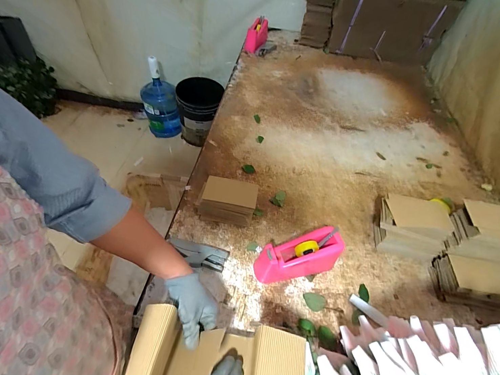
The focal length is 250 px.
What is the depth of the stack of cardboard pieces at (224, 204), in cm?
68.6
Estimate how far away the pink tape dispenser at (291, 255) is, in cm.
60.8
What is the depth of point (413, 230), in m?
0.604
